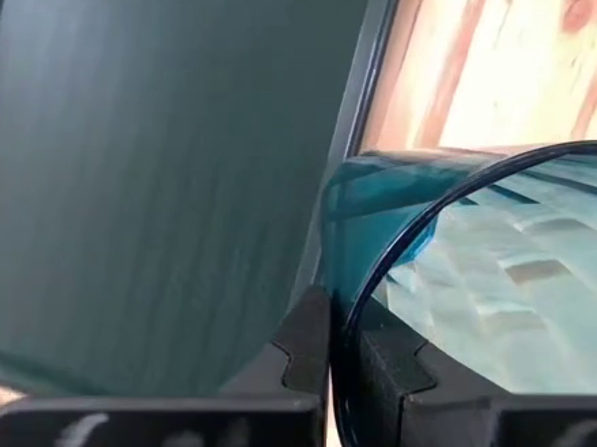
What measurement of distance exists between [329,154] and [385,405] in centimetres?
29.4

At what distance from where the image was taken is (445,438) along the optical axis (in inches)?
1.84

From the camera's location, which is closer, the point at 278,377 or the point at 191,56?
the point at 278,377

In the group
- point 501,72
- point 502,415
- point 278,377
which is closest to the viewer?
point 502,415

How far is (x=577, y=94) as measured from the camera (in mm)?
332

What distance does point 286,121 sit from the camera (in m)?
0.352

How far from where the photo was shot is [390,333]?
0.077 metres

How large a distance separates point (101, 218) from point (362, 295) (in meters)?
0.330

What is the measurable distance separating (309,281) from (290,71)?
0.168m

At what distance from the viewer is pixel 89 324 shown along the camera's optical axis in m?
0.363

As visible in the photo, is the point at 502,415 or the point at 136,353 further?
the point at 136,353

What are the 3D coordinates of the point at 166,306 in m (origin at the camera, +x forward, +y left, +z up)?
(0.358, 0.108, -0.068)

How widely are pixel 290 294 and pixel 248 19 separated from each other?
0.733 feet

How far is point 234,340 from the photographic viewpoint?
352 millimetres

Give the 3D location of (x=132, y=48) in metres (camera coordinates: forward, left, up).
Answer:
(0.365, 0.138, 0.145)

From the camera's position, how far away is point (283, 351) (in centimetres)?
7.0

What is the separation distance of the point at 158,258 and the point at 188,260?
0.025 m

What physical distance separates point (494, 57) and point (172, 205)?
27.9cm

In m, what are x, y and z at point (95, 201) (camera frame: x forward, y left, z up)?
(0.366, 0.169, 0.018)

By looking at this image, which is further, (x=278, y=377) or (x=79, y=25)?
(x=79, y=25)

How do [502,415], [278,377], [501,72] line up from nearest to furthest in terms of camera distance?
[502,415], [278,377], [501,72]

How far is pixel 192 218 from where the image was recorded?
35.8 centimetres

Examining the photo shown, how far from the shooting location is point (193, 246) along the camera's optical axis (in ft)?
1.174
